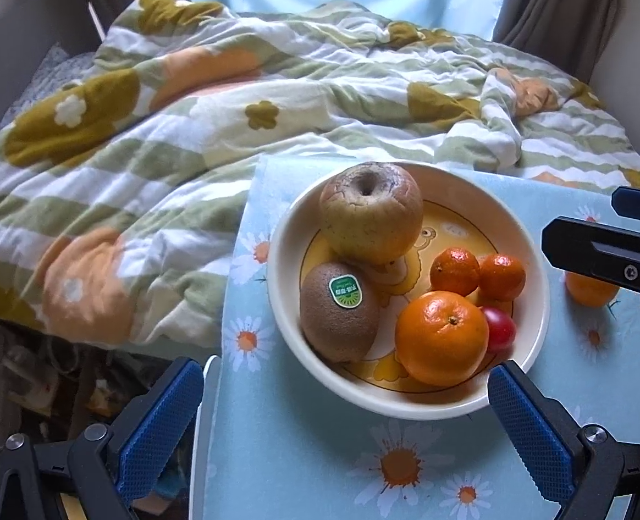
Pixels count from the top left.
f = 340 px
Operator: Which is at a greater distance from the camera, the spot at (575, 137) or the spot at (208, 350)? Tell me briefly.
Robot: It would be the spot at (575, 137).
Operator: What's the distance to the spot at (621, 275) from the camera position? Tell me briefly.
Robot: It's about 7.1 centimetres away.
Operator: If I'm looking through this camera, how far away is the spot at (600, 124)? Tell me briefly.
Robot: 67.9 centimetres or so.
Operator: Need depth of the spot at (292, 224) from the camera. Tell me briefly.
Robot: About 23.8 centimetres.
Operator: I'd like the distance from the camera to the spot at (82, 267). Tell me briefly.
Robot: 47.3 centimetres.
